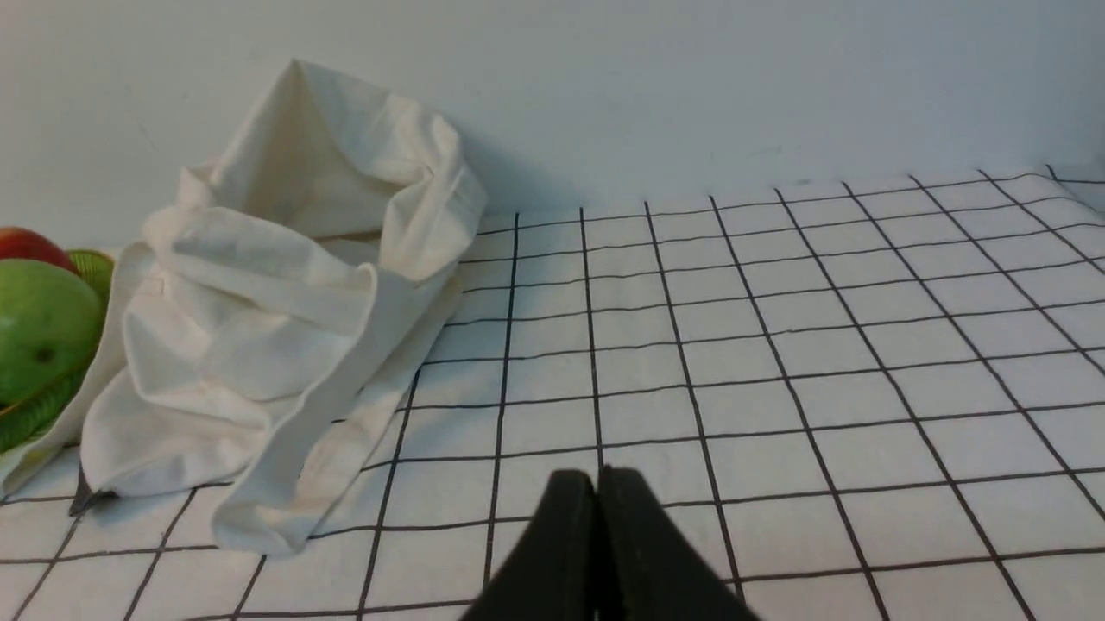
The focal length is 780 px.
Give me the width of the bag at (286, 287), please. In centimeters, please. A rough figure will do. It's about 15 centimeters across.
